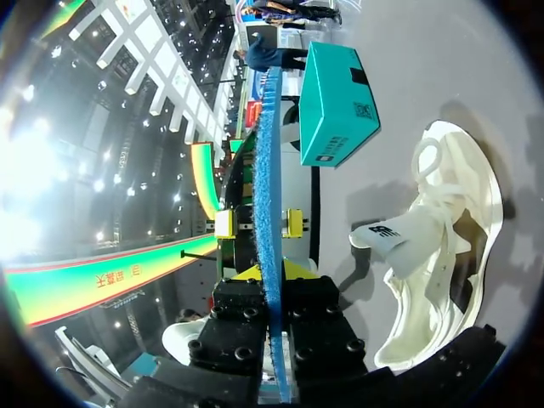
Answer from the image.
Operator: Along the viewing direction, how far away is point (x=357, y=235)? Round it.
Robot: 12 cm
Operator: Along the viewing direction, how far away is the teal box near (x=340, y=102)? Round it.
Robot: 34 cm
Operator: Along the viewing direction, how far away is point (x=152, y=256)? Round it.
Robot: 451 cm
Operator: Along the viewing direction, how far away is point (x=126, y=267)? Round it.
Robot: 358 cm
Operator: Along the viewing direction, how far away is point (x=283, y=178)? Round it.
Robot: 259 cm
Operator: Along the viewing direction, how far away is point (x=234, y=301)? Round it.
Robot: 7 cm
